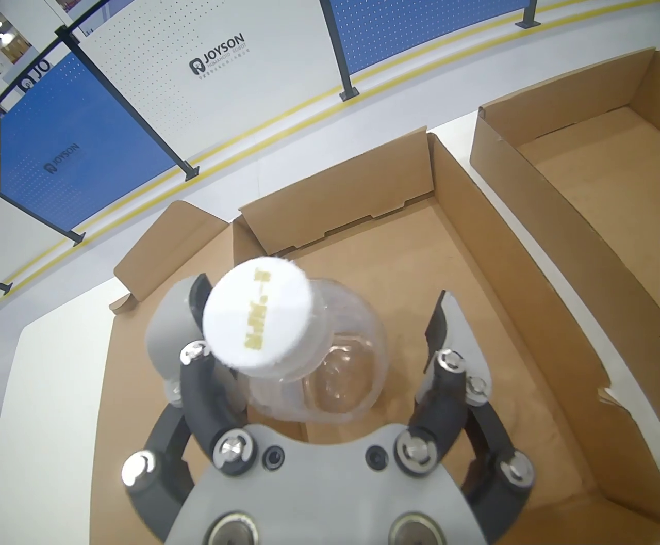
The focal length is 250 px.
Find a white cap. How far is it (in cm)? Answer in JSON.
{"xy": [264, 322], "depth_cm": 6.9}
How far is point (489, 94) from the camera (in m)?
1.382
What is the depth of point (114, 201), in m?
2.189
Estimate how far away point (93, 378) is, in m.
0.332
